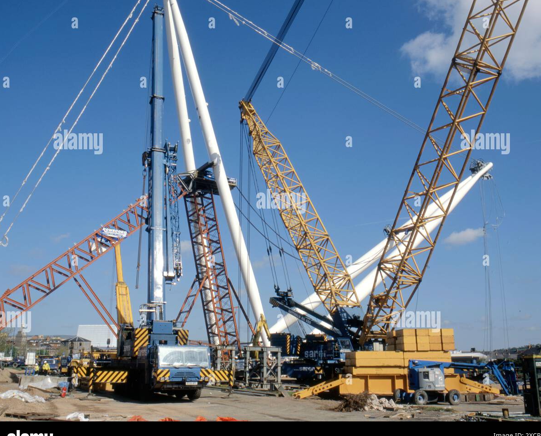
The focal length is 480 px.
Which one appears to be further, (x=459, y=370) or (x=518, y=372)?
(x=518, y=372)

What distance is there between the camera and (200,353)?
749 inches

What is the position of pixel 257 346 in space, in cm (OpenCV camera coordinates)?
(-74, 759, 2792)

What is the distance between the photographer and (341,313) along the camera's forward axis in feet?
113

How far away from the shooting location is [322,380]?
28.5m

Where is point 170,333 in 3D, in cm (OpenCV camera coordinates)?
(-442, 512, 2101)

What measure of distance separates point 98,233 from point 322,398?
30.8 metres

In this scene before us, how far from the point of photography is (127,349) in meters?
22.7

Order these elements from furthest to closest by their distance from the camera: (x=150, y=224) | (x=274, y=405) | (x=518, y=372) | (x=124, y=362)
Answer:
(x=518, y=372) → (x=150, y=224) → (x=124, y=362) → (x=274, y=405)

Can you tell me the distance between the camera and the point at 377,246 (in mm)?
41994

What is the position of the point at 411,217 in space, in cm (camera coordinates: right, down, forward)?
(810, -5, 2703)

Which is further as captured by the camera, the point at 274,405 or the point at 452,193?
the point at 452,193

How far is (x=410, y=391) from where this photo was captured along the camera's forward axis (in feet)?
66.4

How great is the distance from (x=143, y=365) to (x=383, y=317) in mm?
16175

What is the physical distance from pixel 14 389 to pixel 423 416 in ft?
64.0

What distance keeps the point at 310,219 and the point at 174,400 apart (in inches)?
768

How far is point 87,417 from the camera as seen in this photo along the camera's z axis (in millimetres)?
13310

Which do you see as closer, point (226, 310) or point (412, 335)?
point (412, 335)

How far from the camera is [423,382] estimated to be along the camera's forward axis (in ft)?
61.6

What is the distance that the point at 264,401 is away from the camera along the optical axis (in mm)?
19979

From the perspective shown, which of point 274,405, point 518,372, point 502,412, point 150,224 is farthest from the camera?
point 518,372

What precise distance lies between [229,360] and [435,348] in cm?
1542
